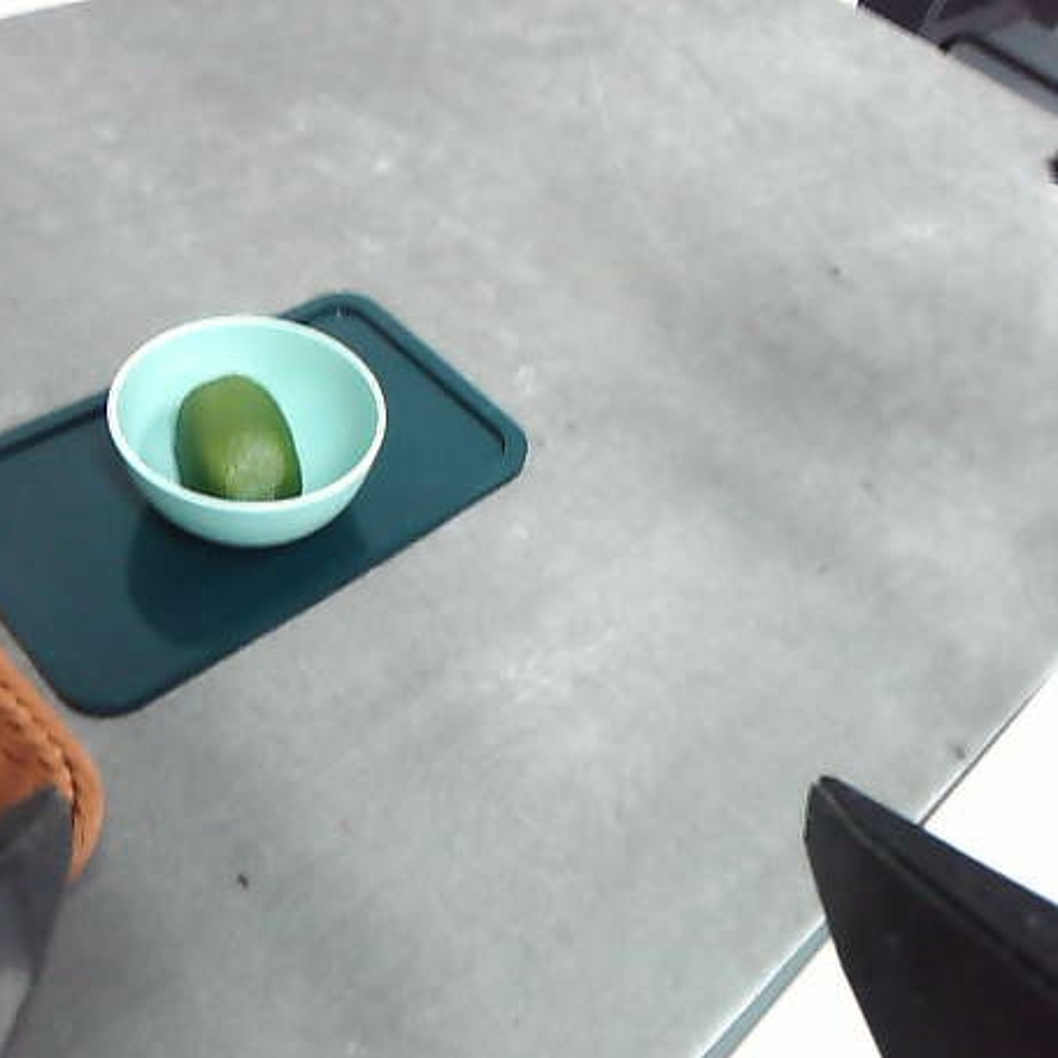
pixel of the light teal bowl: (149, 384)
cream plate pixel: no cream plate visible
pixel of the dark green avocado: (236, 440)
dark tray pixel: (426, 419)
